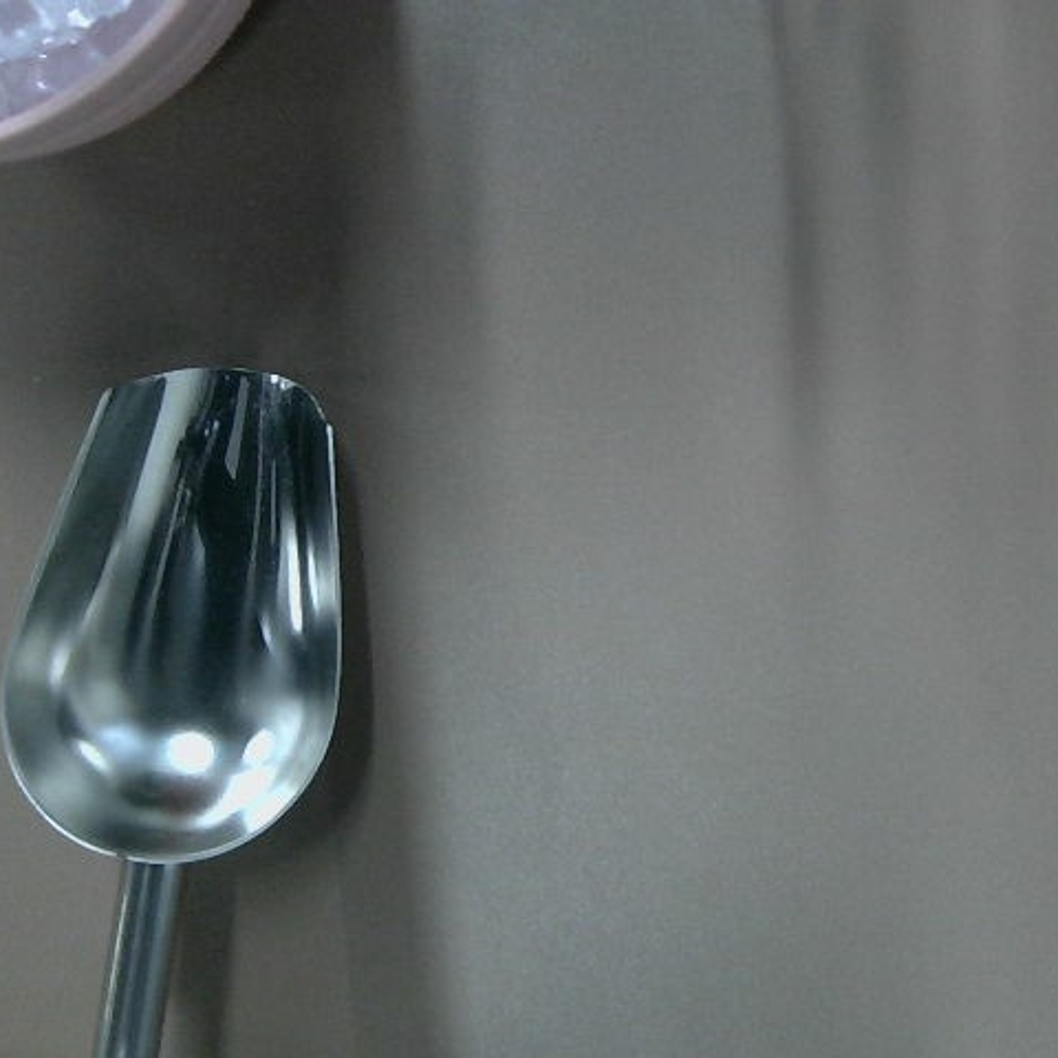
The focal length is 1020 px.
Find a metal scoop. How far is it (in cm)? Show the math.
Location: (184, 660)
Endpoints: (1, 713), (338, 713)
Size in the image = 338 − 1 = 337 px
Physical size ≈ 9.5 cm
Depth = focal length × physical size ÷ size in the image = 1020 × 9.5 ÷ 337 = 28.8 cm
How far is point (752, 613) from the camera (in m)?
0.34
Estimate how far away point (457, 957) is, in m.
0.35
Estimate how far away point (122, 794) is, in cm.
29.6
